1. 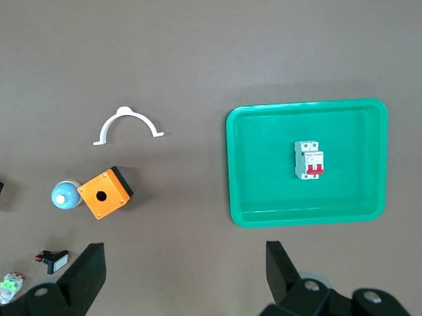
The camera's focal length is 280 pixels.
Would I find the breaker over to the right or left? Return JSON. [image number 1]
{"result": "right"}
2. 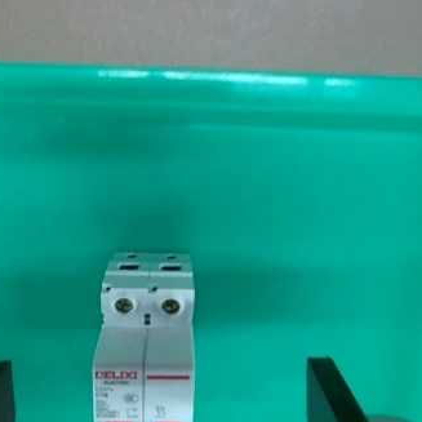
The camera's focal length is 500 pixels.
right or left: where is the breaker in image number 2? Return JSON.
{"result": "left"}
